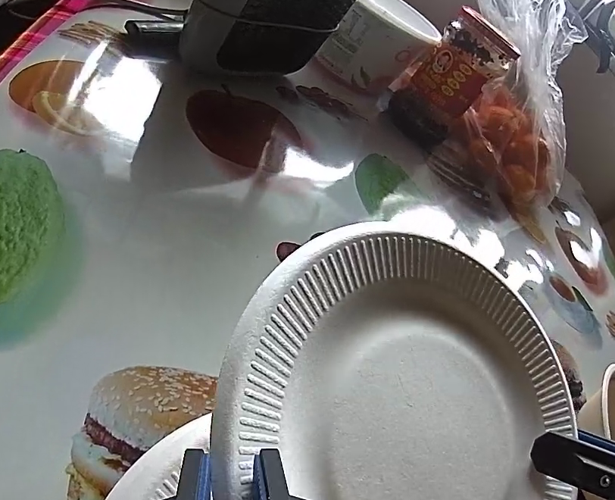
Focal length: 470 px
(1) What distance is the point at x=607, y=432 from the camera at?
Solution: 247 millimetres
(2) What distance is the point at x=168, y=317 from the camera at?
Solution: 194 millimetres
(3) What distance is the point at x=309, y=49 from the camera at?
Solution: 341 millimetres
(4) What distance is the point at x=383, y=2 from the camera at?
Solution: 395 millimetres
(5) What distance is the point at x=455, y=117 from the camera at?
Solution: 411 millimetres
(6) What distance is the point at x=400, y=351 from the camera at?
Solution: 169 millimetres
